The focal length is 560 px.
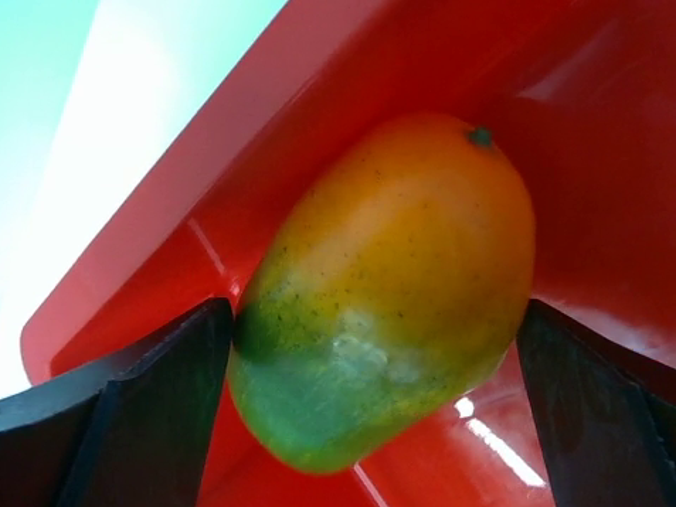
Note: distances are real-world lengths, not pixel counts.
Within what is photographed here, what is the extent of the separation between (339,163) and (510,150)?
50mm

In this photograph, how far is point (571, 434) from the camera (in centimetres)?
10.8

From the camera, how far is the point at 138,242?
13.2 centimetres

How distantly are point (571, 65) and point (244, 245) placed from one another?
10.0 centimetres

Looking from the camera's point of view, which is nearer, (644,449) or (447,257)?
(644,449)

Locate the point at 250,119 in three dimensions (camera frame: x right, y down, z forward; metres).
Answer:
(-0.016, -0.025, 0.104)

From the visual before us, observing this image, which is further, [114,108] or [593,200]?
[114,108]

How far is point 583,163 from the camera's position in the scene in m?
0.14

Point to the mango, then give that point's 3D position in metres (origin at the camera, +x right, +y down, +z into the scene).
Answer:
(389, 278), at (0.011, 0.005, 0.116)

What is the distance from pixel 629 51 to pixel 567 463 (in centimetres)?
9.4

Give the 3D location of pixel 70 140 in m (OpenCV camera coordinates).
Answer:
(-0.116, -0.049, 0.248)

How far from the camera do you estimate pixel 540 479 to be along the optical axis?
17.7 cm

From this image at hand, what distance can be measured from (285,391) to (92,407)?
0.183 feet

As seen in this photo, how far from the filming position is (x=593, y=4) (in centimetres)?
12.5

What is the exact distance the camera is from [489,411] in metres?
0.18

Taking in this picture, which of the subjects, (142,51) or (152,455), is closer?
(152,455)

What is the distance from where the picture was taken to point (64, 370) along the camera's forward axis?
0.578 feet

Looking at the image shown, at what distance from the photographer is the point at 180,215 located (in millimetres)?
121
